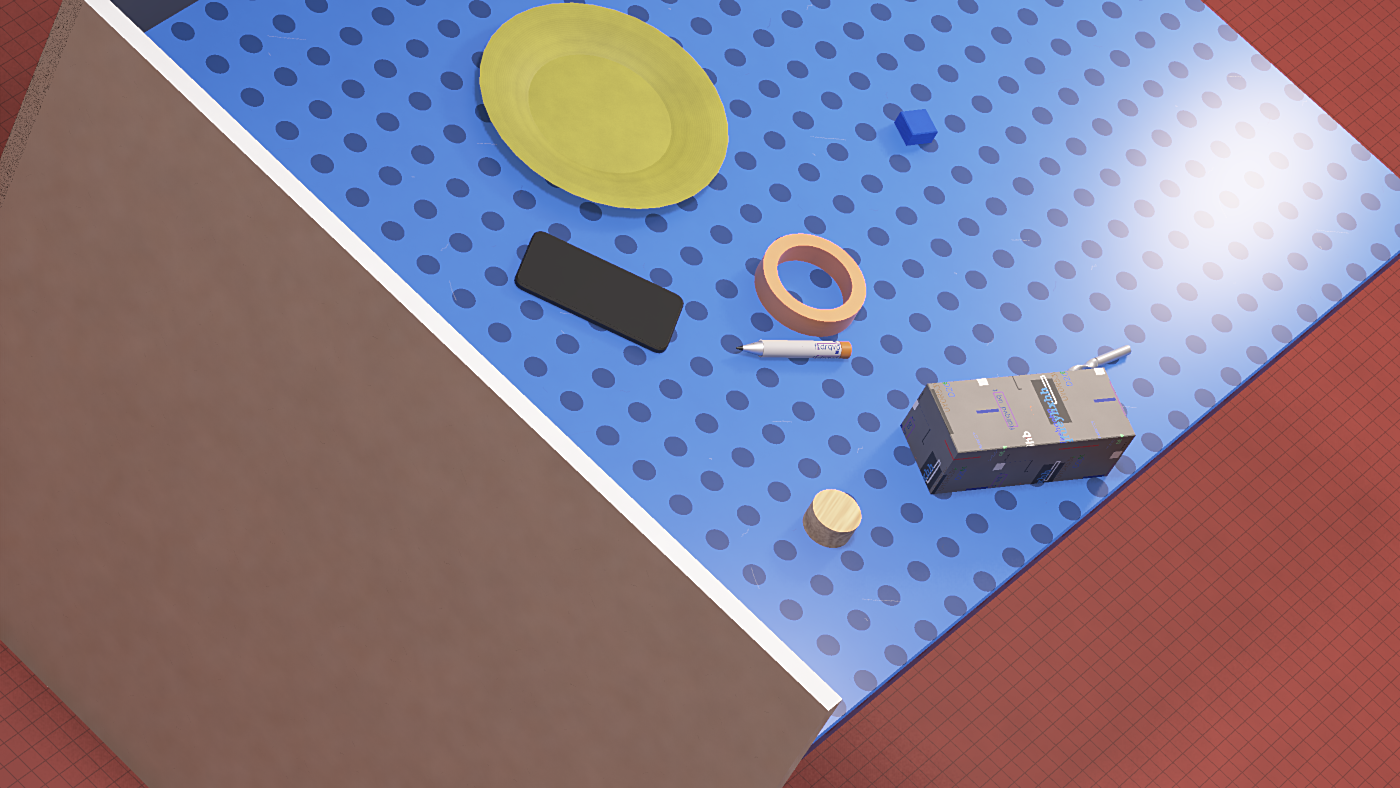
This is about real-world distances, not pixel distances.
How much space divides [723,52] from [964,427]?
508mm

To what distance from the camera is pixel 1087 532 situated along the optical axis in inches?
221.33

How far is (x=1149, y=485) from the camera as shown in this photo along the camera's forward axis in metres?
5.699

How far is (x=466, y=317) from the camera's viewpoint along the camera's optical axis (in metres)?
4.564

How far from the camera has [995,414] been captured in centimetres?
463.0

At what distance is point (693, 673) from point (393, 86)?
692 mm

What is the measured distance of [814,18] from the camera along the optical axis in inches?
195.25

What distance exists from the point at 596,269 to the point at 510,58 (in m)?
0.249

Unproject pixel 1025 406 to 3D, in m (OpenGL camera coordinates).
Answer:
(0.302, -0.012, -4.650)

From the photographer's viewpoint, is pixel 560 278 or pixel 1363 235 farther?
pixel 1363 235

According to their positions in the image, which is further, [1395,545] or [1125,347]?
[1395,545]

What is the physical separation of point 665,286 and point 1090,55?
24.79 inches

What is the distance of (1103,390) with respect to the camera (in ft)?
15.413

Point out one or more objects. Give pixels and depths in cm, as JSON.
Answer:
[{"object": "phone", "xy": [599, 292], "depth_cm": 462.9}]

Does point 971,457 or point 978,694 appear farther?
point 978,694

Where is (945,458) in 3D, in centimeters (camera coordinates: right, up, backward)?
(22.5, -5.9, -460.6)

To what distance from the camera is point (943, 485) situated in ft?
15.186

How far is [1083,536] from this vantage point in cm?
561.6
